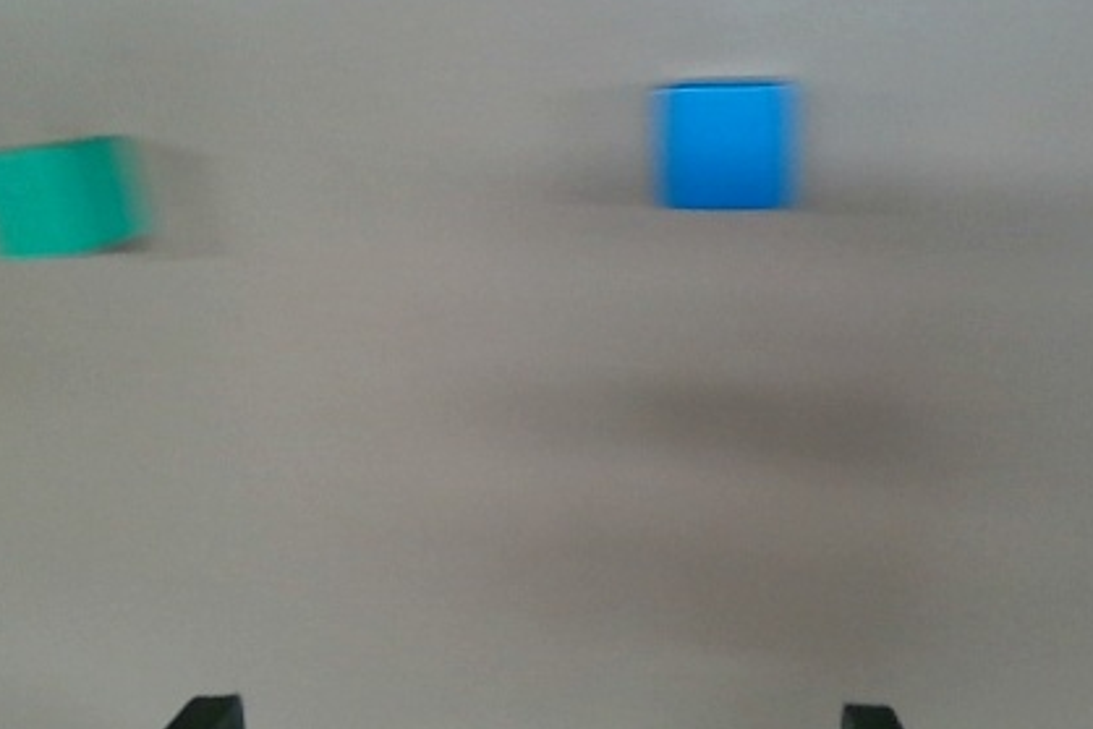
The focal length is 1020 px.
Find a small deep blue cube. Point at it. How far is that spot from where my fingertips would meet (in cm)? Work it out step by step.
Where the fingertips would meet: at (551, 725), depth ≈ 16.4 cm
Small deep blue cube: at (725, 142), depth ≈ 40.1 cm
Forward = object depth - fingertip depth = 40.1 - 16.4 = 23.7 cm
Right of the fingertips ≈ 5.3 cm
Down from the fingertips ≈ -14.5 cm
Straight-line distance = √(forward² + right² + down²) = √(23.7² + 5.3² + (-14.5)²) = 28.3 cm
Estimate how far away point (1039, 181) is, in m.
0.43
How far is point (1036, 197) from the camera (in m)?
0.43
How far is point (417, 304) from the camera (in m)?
0.50
